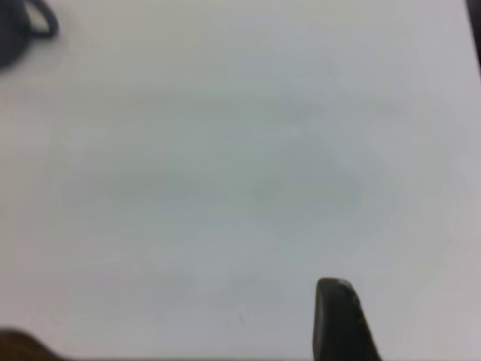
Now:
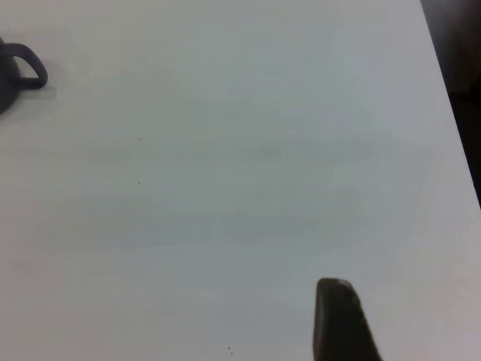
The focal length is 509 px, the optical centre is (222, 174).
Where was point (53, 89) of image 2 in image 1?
[64, 39]
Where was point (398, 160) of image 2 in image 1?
[423, 124]
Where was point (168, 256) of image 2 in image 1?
[181, 216]
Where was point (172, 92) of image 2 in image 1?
[188, 45]
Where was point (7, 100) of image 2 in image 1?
[18, 49]
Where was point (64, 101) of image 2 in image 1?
[76, 52]
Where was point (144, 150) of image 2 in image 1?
[159, 106]
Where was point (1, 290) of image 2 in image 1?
[13, 245]
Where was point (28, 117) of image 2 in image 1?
[38, 68]
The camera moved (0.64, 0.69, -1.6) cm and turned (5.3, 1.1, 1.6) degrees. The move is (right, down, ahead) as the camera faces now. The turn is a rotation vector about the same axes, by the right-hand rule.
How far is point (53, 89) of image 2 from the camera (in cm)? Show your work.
Match in image 1: (64, 39)
Lens distortion: small
With the camera's turn undone = (64, 39) rotated by (-5.3, -1.1, -1.6) degrees = (53, 92)
Shift in y = 92 - 89 = 3 px, too small to triangulate
Depth: about 57.6 cm
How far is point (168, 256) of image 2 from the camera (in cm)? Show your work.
Match in image 1: (181, 216)
Lens distortion: small
With the camera's turn undone = (181, 216) rotated by (-5.3, -1.1, -1.6) degrees = (172, 265)
Shift in y = 265 - 256 = 9 px, too small to triangulate
Depth: about 48.4 cm
